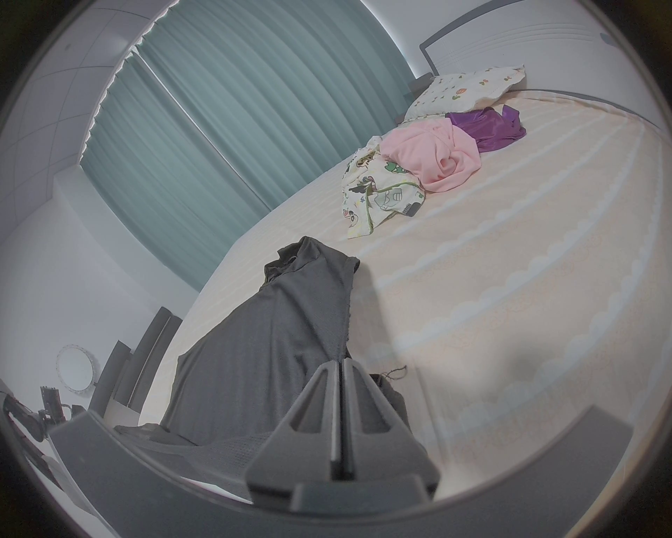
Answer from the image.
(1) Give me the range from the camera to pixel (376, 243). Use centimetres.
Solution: Roughly 26.6 cm.
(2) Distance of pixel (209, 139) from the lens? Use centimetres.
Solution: Pixel (209, 139) sits about 114.7 cm away.
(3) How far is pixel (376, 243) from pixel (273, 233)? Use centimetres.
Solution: That's roughly 55.4 cm.
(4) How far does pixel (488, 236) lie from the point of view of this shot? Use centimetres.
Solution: Somewhere near 16.0 cm.
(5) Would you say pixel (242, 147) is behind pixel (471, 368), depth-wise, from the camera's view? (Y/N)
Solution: Y
